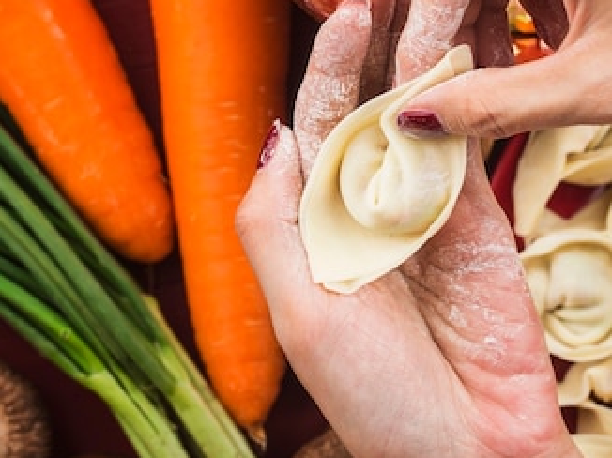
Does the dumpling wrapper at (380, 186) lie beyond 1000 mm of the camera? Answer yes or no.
no
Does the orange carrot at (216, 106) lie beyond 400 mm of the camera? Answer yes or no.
yes
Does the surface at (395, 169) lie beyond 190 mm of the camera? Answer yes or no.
yes
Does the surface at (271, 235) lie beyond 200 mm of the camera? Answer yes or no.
yes
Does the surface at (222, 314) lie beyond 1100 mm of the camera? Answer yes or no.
no
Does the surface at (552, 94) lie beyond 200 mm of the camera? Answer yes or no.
yes
